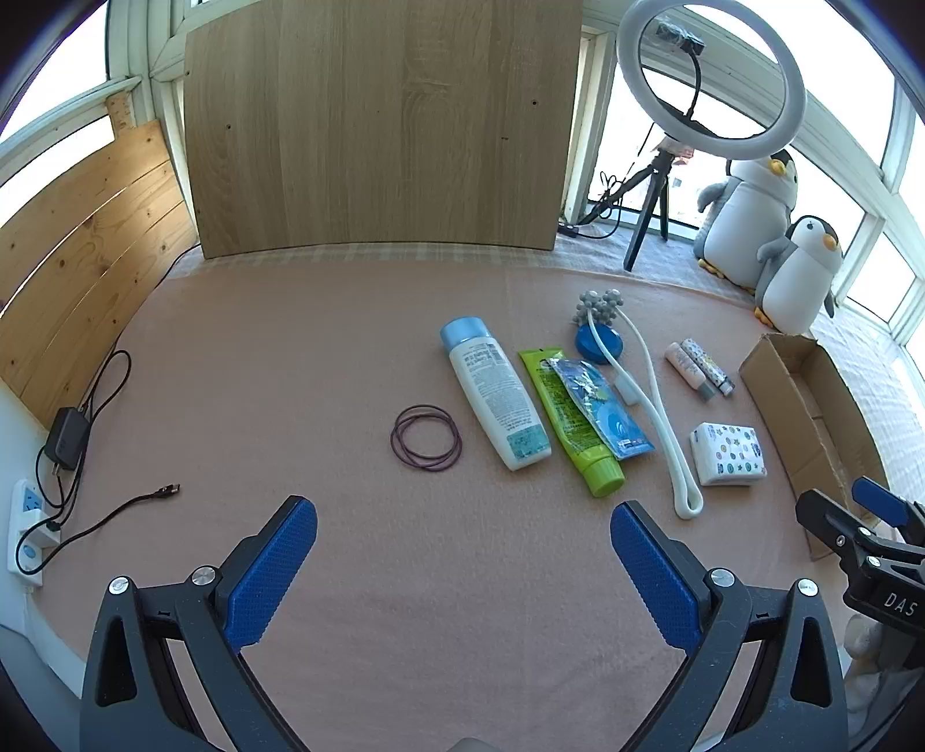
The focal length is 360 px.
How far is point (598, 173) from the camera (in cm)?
45.8
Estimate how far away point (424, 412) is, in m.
0.291
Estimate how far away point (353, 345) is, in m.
0.333
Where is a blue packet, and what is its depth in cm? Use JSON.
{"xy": [589, 390], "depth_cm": 28.9}
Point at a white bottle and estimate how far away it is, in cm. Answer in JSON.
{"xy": [502, 405], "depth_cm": 26.9}
